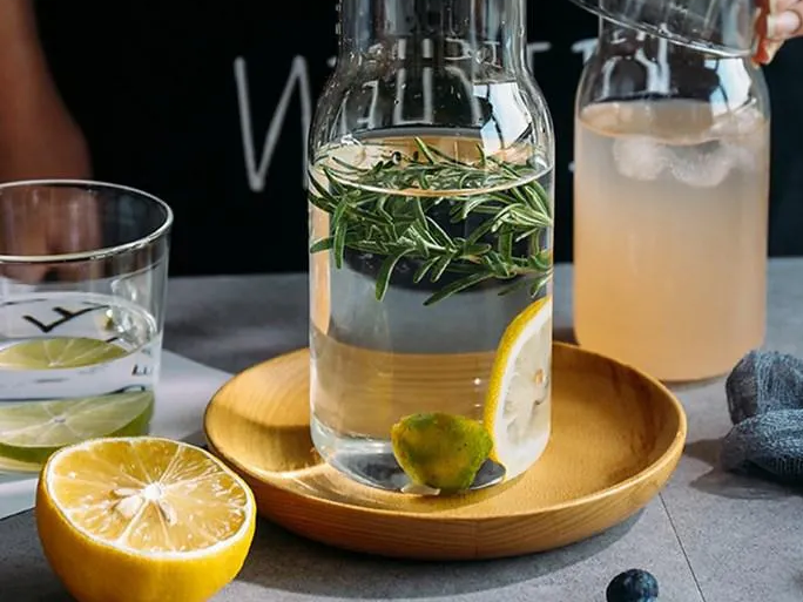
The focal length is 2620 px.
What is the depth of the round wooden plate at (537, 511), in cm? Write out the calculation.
Opposite edges: (210, 448), (686, 433)
Real span ≈ 16.4 cm
Span in pixels = √((686 - 210)² + (448 - 433)²) = 476 px
Distance = focal length × real span / span in pixels = 2620 × 16.4 / 476 = 90.3 cm
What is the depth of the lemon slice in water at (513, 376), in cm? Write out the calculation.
Opposite edges: (521, 312), (516, 477)
Real span ≈ 5.7 cm
Span in pixels = √((521 - 516)² + (477 - 312)²) = 165 px
Distance = focal length × real span / span in pixels = 2620 × 5.7 / 165 = 90.5 cm
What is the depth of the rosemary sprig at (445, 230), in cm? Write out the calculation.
Opposite edges: (308, 201), (551, 201)
Real span ≈ 8.2 cm
Span in pixels = 551 - 308 = 243 px
Distance = focal length × real span / span in pixels = 2620 × 8.2 / 243 = 88.4 cm
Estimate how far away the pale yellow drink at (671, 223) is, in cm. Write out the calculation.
Opposite edges: (673, 99), (673, 382)
Real span ≈ 10.9 cm
Span in pixels = 382 - 99 = 283 px
Distance = focal length × real span / span in pixels = 2620 × 10.9 / 283 = 100.9 cm
